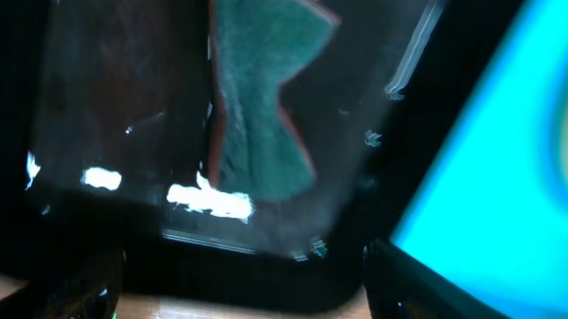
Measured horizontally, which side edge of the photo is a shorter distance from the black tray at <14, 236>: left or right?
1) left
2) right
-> 1) left
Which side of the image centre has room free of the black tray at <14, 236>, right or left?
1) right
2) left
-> 1) right
